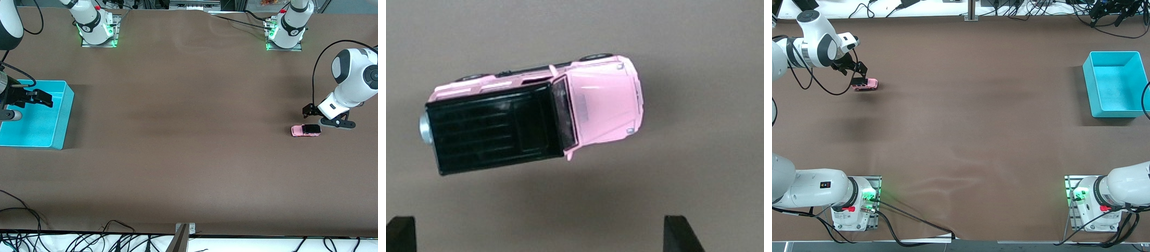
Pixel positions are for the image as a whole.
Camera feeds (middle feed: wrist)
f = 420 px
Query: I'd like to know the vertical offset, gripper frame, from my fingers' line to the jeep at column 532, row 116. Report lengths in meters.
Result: 0.029 meters up in the tool frame.
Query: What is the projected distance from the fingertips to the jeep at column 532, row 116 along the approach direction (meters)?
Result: Looks like 0.068 meters.
